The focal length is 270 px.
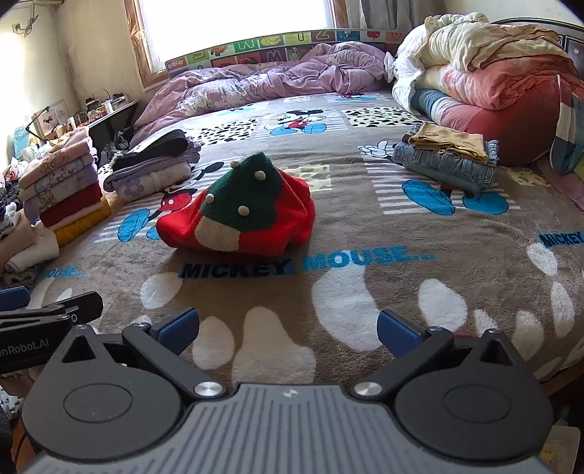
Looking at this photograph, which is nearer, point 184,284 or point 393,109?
point 184,284

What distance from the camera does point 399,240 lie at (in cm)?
37.9

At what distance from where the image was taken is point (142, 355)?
0.064m

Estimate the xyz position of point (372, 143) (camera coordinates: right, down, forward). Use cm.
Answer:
(22.9, -27.7, 68.1)

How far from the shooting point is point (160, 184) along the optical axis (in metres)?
0.637

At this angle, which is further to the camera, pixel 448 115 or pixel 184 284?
pixel 448 115

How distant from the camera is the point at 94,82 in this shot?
1.532m

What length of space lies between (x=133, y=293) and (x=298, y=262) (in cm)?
26.1

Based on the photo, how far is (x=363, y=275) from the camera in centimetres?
34.5

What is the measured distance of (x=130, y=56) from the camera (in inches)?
57.03

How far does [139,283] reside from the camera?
0.388 m

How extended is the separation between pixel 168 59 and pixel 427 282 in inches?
85.79

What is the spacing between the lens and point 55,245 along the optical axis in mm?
474

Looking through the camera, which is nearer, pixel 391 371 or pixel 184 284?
pixel 391 371

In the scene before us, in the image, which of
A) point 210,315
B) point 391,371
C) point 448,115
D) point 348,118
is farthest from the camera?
point 348,118

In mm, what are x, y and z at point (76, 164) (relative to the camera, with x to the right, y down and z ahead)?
(-493, -186, 468)

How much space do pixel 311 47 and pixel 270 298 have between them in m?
1.808

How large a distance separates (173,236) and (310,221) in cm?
20.1

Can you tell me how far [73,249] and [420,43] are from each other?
1.291 meters

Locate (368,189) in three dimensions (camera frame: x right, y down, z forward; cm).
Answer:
(15.4, -10.7, 50.2)

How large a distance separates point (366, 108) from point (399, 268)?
0.922m

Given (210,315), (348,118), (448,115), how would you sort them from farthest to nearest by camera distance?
(348,118), (448,115), (210,315)

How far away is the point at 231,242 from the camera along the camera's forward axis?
0.324 metres
